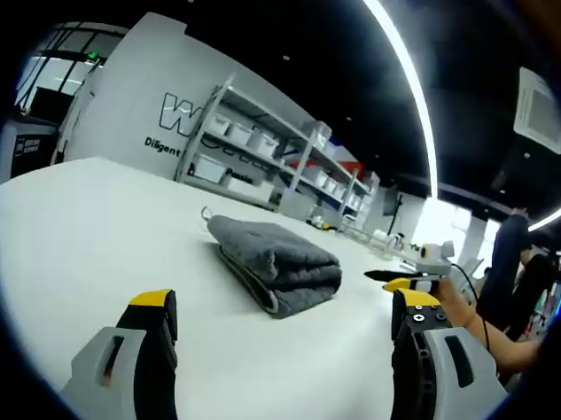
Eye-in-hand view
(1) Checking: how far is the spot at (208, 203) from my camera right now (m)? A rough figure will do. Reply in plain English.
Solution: In this image, the depth of the spot at (208, 203) is roughly 0.68 m.
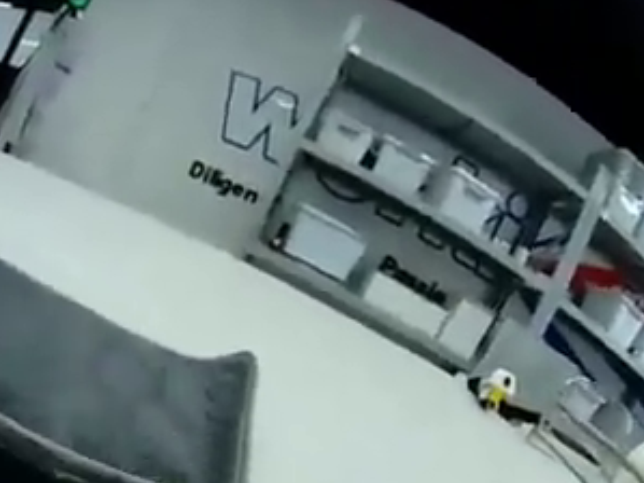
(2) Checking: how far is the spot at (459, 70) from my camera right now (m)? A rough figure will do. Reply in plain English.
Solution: In this image, the depth of the spot at (459, 70) is roughly 2.81 m.
